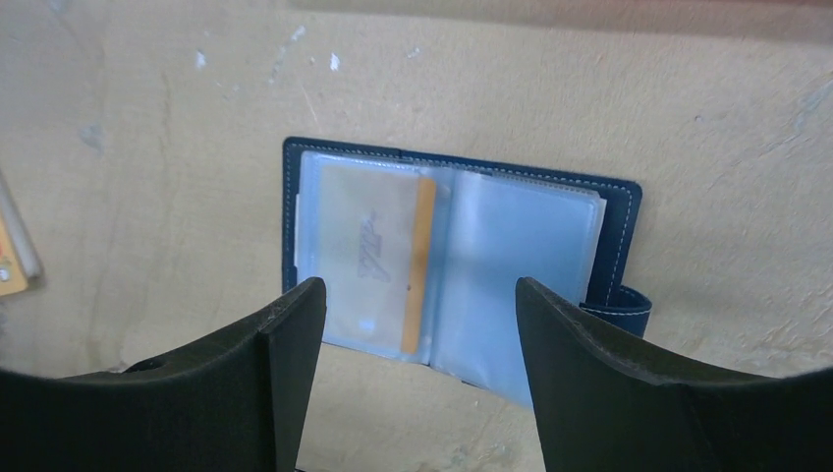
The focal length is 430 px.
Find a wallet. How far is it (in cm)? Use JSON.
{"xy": [420, 230], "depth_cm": 19.1}
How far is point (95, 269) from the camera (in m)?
0.26
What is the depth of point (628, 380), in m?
0.07
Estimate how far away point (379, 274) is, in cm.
20.2
